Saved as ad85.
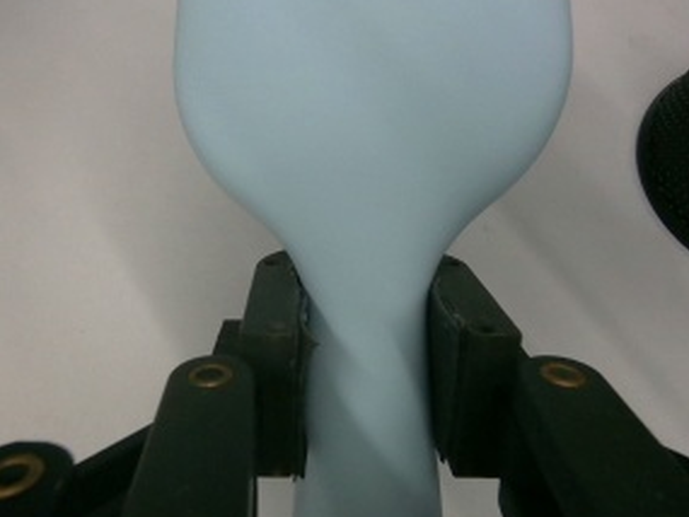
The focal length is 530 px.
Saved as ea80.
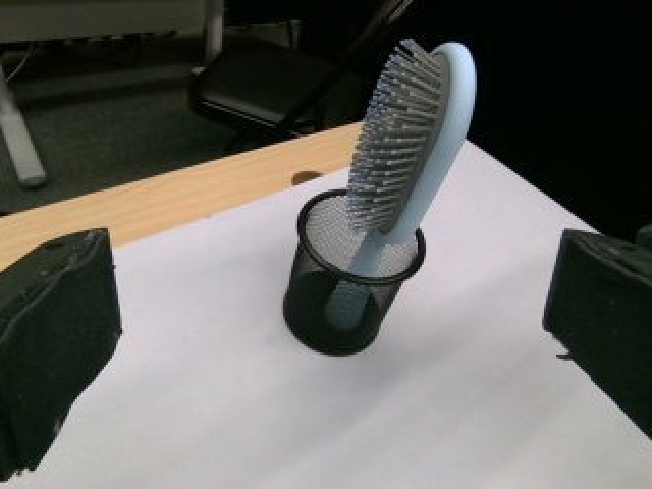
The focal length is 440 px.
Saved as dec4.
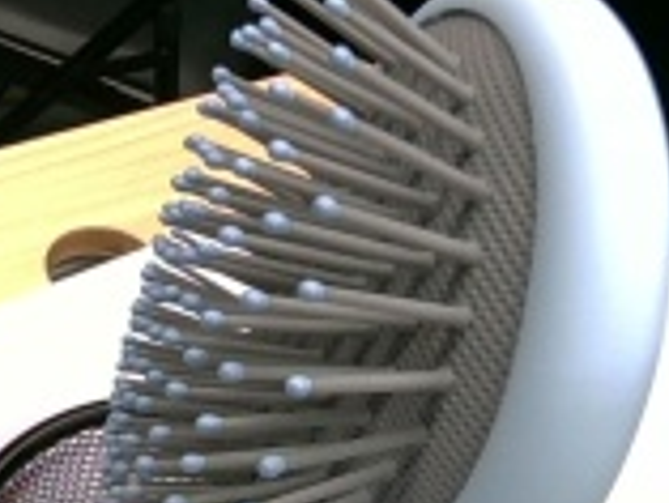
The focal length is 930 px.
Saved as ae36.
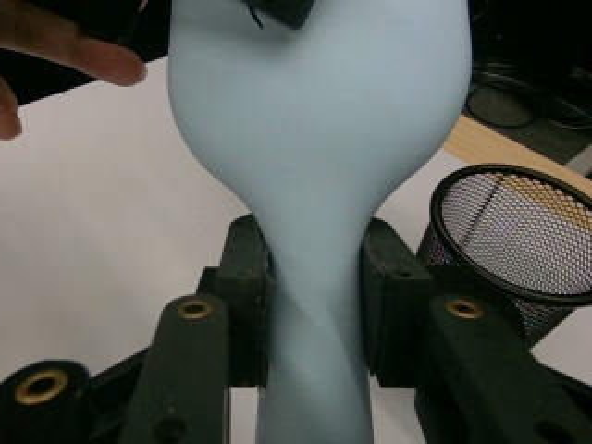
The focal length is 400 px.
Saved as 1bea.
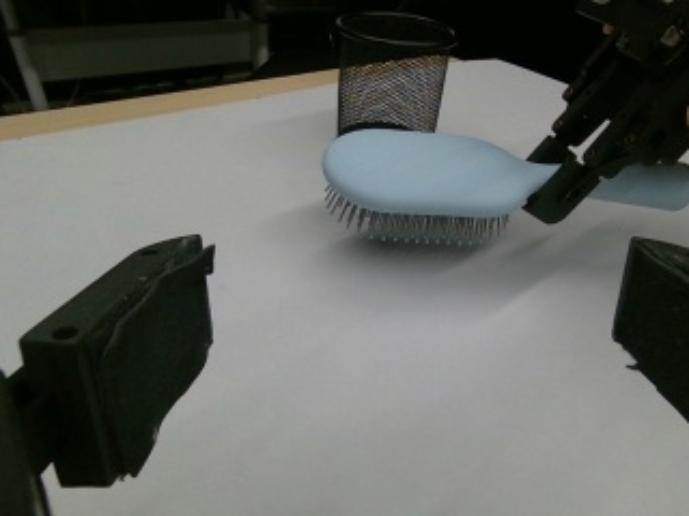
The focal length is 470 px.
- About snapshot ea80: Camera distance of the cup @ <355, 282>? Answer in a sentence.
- The depth is 10.9 inches.
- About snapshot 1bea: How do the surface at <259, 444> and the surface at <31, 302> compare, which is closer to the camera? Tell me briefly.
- The surface at <259, 444>, by the look of it.
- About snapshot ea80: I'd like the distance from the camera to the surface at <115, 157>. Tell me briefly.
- Maybe 56.2 inches.
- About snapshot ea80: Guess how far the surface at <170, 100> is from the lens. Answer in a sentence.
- It's roughly 67.7 inches from the lens.
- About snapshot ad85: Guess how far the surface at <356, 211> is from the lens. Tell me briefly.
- 2.9 inches, roughly.
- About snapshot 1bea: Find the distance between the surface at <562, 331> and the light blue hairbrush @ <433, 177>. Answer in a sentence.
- They're about 4.3 inches apart.
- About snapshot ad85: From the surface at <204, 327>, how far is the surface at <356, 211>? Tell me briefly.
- Straight line: 4.1 inches.
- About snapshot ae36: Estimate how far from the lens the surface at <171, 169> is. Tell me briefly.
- Somewhere near 14.1 inches.
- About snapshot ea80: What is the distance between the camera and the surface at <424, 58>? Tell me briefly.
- About 8.6 inches.
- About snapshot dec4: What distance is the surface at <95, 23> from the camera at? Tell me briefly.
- Approximately 34.6 inches.
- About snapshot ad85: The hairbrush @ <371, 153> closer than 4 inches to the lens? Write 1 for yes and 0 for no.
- 1
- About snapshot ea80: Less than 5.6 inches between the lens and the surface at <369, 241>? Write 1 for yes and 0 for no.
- 0
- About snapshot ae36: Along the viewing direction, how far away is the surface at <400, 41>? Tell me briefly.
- 2.8 inches.
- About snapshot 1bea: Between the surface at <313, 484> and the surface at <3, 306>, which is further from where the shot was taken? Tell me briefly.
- Probably the surface at <3, 306>.
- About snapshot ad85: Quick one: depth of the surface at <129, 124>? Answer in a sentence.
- Its depth is about 7.3 inches.
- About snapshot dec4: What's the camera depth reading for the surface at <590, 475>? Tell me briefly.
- Maybe 3.0 inches.
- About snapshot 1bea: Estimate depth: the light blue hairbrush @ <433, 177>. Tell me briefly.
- About 9.9 inches.
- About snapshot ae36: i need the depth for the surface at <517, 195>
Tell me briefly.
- 9.3 inches.
